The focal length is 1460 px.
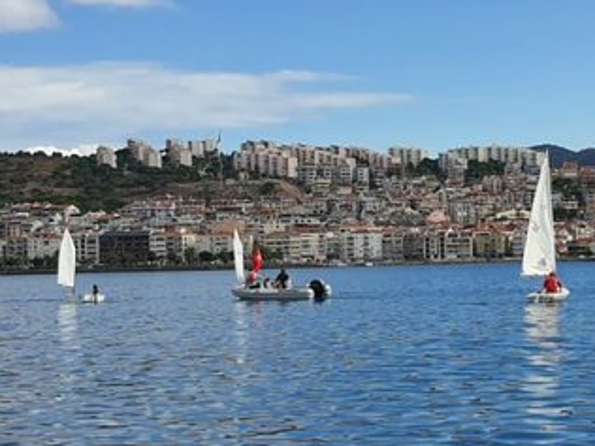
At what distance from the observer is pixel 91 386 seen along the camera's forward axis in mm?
29978

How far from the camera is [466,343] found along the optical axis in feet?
133

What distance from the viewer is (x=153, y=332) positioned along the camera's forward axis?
5288 centimetres

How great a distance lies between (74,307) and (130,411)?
57281 millimetres

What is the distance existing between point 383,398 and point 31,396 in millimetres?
7034

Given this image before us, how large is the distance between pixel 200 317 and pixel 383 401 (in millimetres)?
40704

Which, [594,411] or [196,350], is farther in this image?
[196,350]

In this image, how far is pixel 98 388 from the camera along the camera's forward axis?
96.7 ft

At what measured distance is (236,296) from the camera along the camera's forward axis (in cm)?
7648

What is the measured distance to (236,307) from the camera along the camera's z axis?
7350cm

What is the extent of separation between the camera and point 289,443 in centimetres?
1997

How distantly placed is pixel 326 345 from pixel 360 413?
18.5 meters

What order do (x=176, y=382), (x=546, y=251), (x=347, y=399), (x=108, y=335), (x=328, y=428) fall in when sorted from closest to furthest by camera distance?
(x=328, y=428) → (x=347, y=399) → (x=176, y=382) → (x=108, y=335) → (x=546, y=251)

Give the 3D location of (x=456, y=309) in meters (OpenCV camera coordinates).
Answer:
(7.25, 3.97, 66.44)

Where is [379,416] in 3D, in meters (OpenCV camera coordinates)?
(1.27, 2.99, 22.58)

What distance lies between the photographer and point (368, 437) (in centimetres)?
2011

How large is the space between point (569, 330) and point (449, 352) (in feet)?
31.9

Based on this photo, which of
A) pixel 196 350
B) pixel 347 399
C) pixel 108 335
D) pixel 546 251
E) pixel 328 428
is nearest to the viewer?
pixel 328 428

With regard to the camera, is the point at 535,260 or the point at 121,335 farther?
the point at 535,260

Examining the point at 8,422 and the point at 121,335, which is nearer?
the point at 8,422

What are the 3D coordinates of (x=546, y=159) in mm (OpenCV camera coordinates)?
(9718, -2494, 56365)

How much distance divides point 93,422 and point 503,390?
7.24 m

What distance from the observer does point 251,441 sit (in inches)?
800
